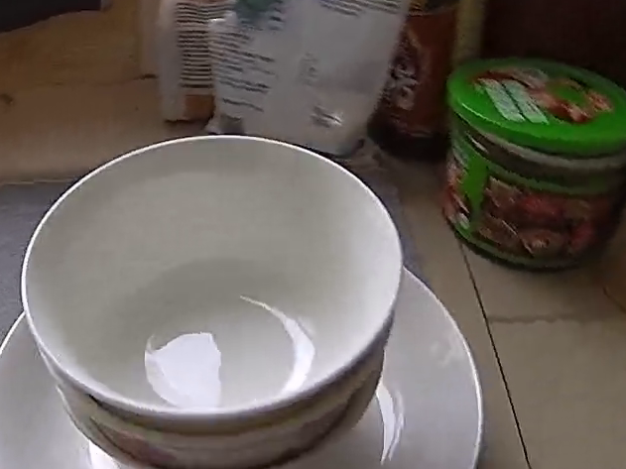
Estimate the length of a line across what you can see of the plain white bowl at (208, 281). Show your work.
Physical size ≈ 10.9 cm
Edge pixels: (22, 282), (399, 282)
Size in the image = 399 - 22 = 377 px
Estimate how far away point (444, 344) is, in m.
0.28
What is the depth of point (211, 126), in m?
0.45
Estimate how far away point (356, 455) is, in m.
0.27
